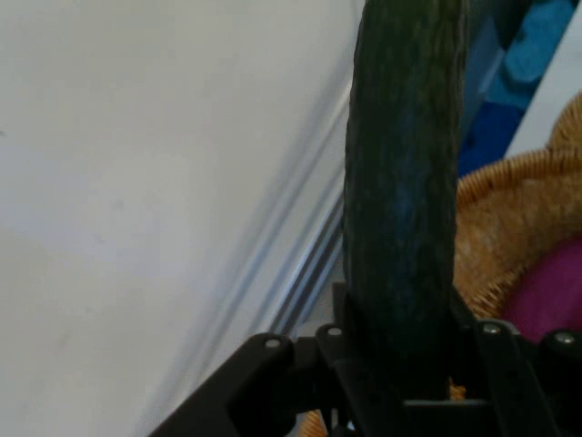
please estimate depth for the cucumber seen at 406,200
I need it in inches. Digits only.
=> 5.4
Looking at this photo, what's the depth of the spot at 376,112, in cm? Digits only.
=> 13.6
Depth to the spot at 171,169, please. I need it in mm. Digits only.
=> 523
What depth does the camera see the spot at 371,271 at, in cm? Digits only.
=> 14.4
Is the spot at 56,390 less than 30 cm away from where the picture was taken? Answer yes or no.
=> No
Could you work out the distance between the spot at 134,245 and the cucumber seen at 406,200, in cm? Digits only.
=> 42.0
